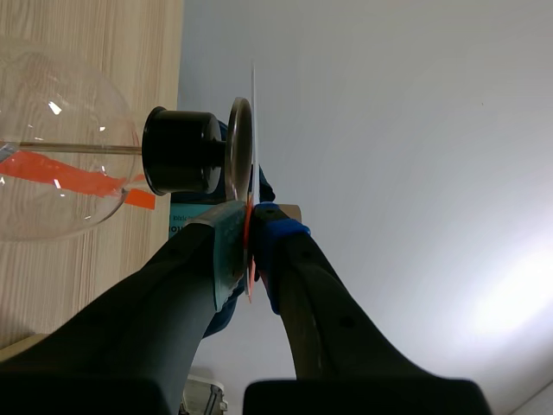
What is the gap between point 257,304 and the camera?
1.535 m

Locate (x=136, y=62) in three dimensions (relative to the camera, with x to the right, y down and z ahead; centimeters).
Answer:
(-16.5, -16.2, 38.0)

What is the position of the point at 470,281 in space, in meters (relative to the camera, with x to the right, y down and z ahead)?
(0.787, 0.316, 1.396)

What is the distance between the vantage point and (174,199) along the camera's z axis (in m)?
0.577

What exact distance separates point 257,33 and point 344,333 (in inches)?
36.97

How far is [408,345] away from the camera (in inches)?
68.00

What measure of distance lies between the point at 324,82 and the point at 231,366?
1648mm

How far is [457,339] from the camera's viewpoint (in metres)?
1.671

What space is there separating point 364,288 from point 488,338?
774mm

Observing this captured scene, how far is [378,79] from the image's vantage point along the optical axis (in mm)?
938

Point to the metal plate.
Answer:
(239, 143)

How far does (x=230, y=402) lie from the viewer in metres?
2.234

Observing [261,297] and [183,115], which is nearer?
[183,115]

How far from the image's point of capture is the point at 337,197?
3.794ft

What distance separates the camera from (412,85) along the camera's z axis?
0.944 m

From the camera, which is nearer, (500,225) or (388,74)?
(388,74)

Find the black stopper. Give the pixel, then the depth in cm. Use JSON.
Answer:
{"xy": [180, 163], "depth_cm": 13.7}

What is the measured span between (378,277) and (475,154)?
0.608 m
